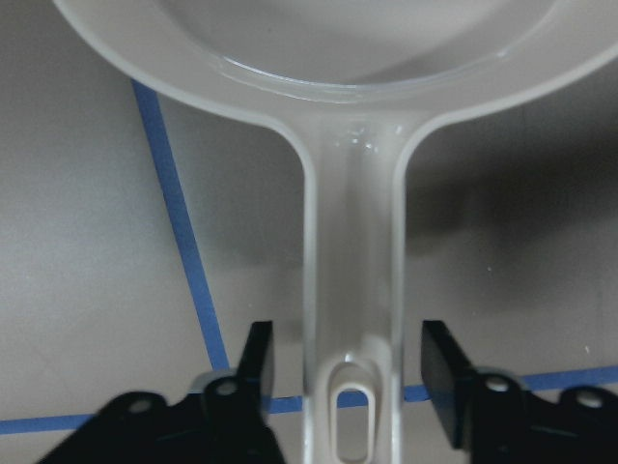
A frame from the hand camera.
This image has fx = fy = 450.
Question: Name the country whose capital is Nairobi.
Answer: Kenya

Question: From where the camera is, is the point at (352, 242) the more distant one compared to pixel (92, 435)? True or false?
Answer: True.

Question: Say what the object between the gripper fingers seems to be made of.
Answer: It seems to be made of smooth, shiny plastic.

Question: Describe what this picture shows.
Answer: A pale, glossy object with a rounded body and a long handle with a slot near its end lies on a grey surface marked with blue lines, with two black gripper fingers on either side of the handle.

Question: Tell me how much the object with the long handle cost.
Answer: I can't tell its price from a photo.

Question: depth from camera for pixel (415, 383)
Report lengths in m. A rough figure will do.
Answer: Roughly 0.23 meters.

